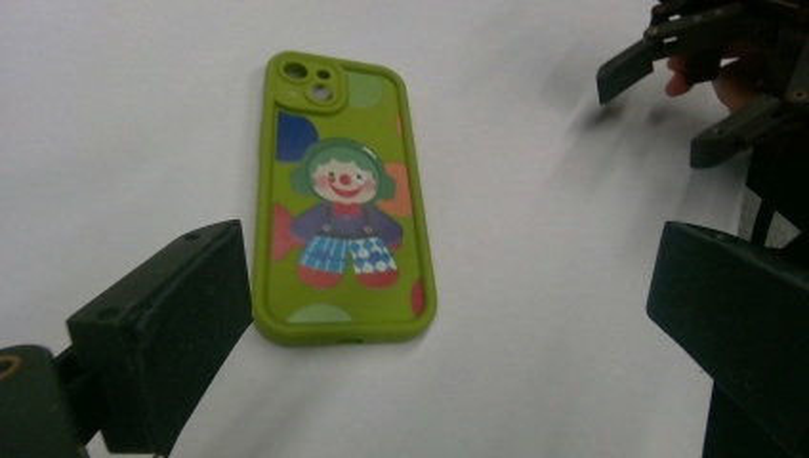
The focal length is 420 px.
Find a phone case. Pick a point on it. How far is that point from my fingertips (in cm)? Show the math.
Where the fingertips would meet: pixel (441, 236), depth ~ 11.2 cm
Phone case: pixel (344, 283), depth ~ 17.1 cm
Ahead = object depth - fingertip depth = 17.1 - 11.2 = 5.9 cm
Right of the fingertips ~ -3.5 cm
Down from the fingertips ~ 2.0 cm
Distance = sqrt(ahead**2 + right**2 + down**2) = sqrt(5.9**2 + (-3.5)**2 + 2.0**2) = 7.1 cm
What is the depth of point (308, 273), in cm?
16.8
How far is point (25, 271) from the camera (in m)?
0.149
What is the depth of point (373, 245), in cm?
18.3
